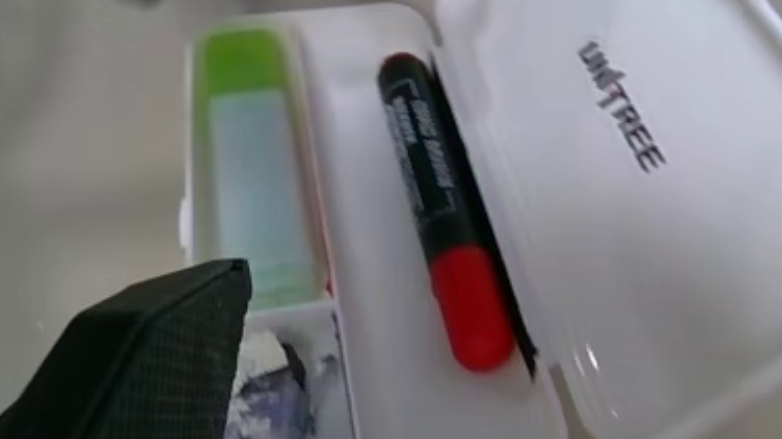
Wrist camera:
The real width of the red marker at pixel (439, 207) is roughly 1.6 centimeters.
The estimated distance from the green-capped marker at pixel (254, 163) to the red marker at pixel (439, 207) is 6.2 centimeters.
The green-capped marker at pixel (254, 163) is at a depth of 25.6 centimeters.
